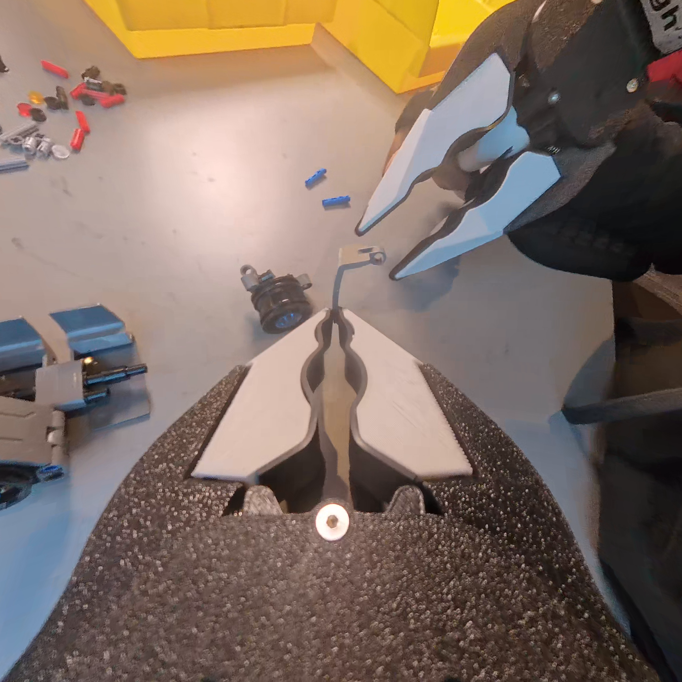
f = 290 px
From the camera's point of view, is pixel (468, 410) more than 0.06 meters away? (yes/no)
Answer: Yes.
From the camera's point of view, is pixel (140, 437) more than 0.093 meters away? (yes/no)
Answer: Yes.
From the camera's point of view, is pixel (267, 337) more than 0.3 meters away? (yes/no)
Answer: No.
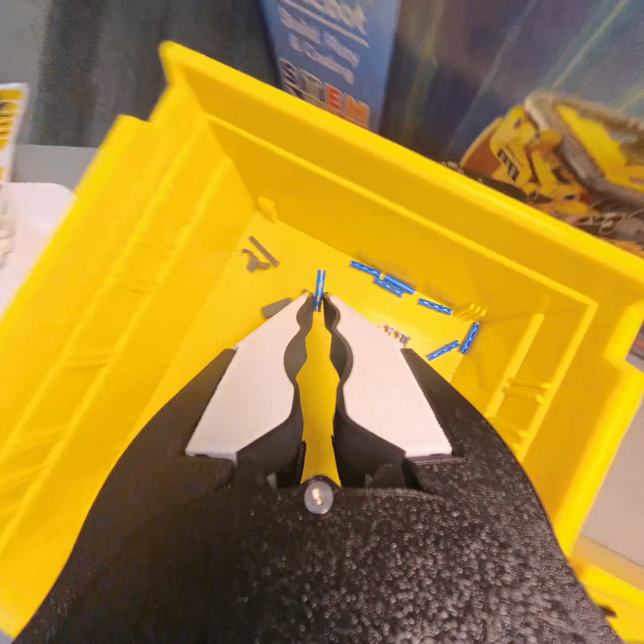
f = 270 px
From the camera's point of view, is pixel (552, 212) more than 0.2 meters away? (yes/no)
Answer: No.
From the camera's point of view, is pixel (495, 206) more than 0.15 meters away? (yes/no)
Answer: No.
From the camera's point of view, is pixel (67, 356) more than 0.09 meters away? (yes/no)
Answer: Yes.
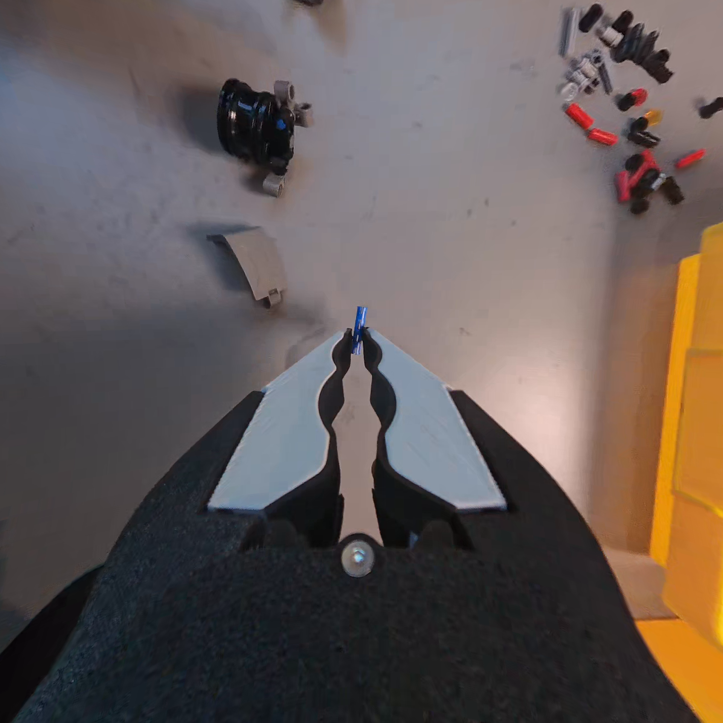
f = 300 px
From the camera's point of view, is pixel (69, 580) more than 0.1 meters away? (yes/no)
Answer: Yes.
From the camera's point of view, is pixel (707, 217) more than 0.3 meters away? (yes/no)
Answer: No.
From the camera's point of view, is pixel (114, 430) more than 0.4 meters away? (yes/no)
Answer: No.
